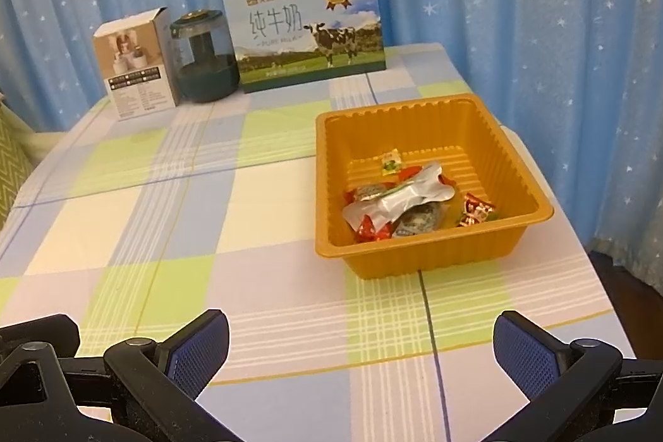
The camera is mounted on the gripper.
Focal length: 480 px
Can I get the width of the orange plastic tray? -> 0.215 m
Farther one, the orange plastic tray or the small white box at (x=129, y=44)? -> the small white box
